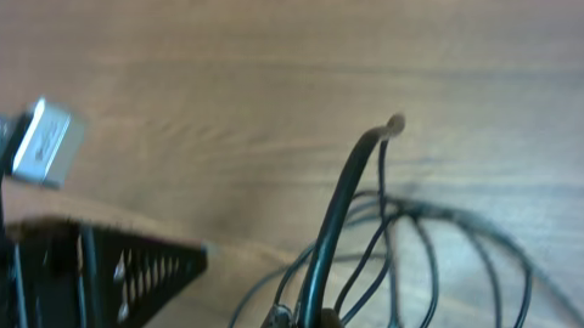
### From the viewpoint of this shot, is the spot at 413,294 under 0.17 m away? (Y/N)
N

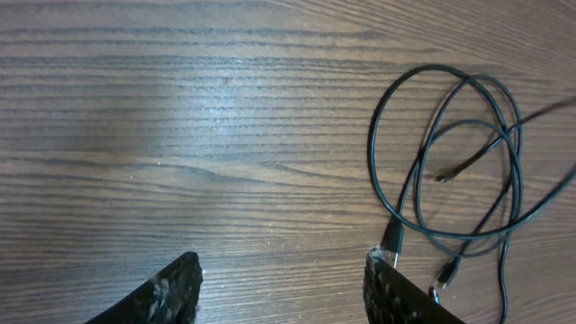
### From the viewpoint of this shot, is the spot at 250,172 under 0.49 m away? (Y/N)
Y

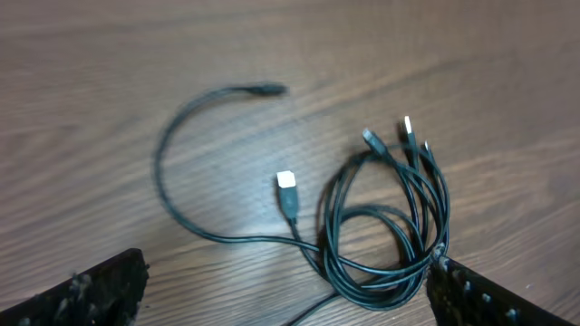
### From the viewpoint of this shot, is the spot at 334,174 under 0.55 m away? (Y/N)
Y

